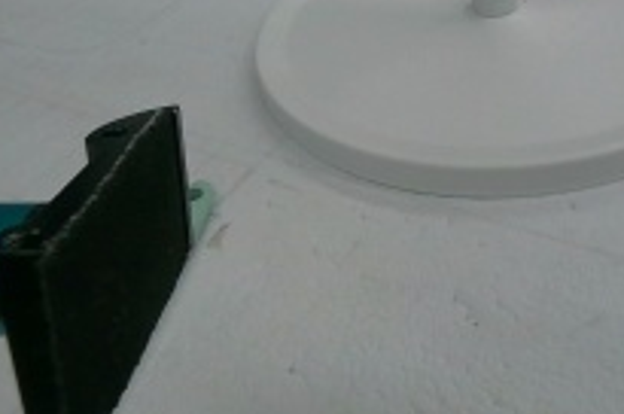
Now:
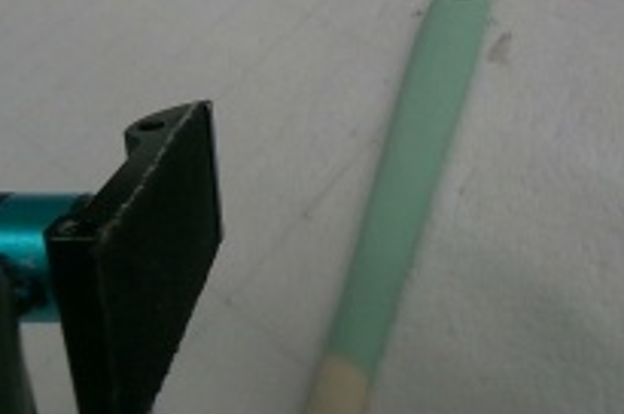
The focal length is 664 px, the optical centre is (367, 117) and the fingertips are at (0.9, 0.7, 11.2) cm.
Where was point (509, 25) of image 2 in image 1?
[230, 217]
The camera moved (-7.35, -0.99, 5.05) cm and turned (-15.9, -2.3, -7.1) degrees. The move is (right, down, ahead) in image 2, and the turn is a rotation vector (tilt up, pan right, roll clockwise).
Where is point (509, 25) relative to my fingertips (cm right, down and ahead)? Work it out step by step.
In image 1: (230, 217)
Lens distortion: small
Without the rotation = (230, 217) rotated by (15.9, 2.3, 7.1) degrees = (258, 16)
Parallax in x = 258 - 509 = -251 px
Pixels from centre = 258 - 367 = -109 px
Depth = (focal length * move right - pixels from centre * move ahead) / parallax = (664 * (-7.35) - (-109) * 5.05) / (-251) = (-4880.4 - (-550.45)) / (-251) = -4329.95 / (-251) = 17.3 cm
Right of the camera = (x - centre x) * depth / focal length = (509 - 367) * 17.3 / 664 = 3.7 cm
Down from the camera = (y - centre y) * depth / focal length = (25 - 117) * 17.3 / 664 = -2.4 cm
Offset = (right, down, depth) - fingertips = (3.7, -2.4, 17.3) - (0.9, 0.7, 11.2) = (2.8, -3.1, 6.1) cm
Between the fingers? no
